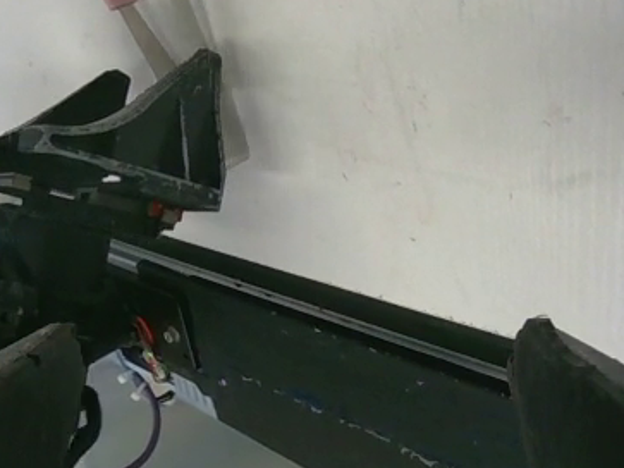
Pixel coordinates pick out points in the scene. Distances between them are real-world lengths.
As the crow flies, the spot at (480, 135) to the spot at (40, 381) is 24 cm.
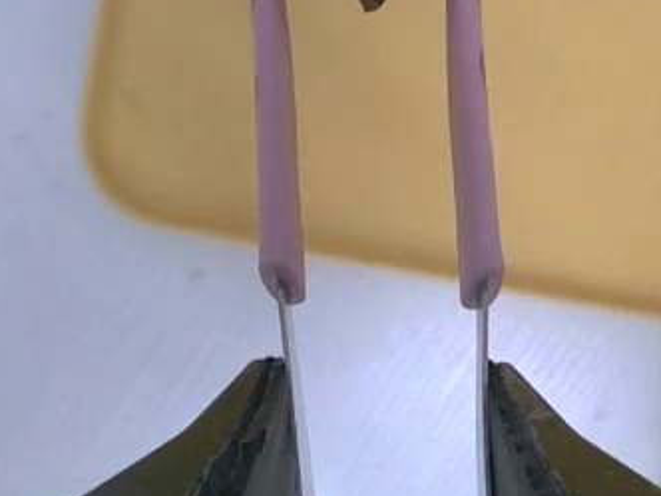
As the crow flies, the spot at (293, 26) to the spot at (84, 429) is 18 cm.
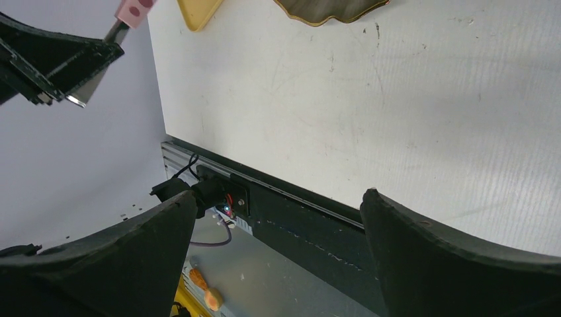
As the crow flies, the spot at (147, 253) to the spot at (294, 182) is 41 cm.
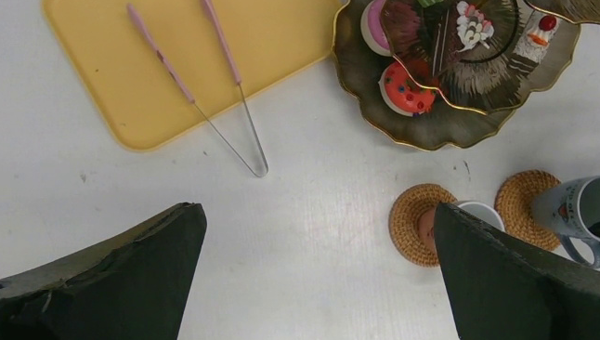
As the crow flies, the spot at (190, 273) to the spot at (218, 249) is 33 cm.
